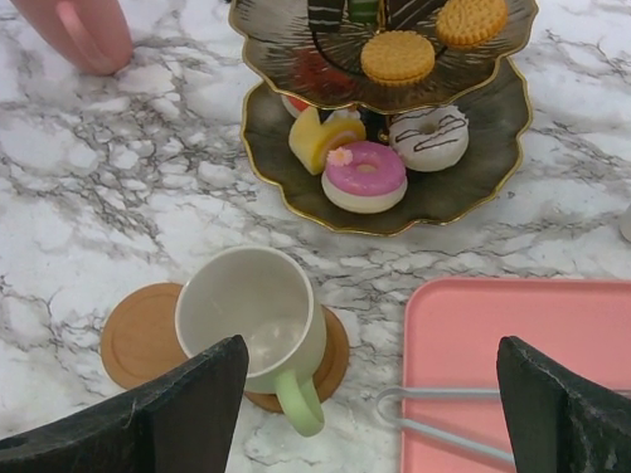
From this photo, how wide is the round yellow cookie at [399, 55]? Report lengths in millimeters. 48 mm.
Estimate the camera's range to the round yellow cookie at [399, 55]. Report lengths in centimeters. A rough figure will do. 32 cm.
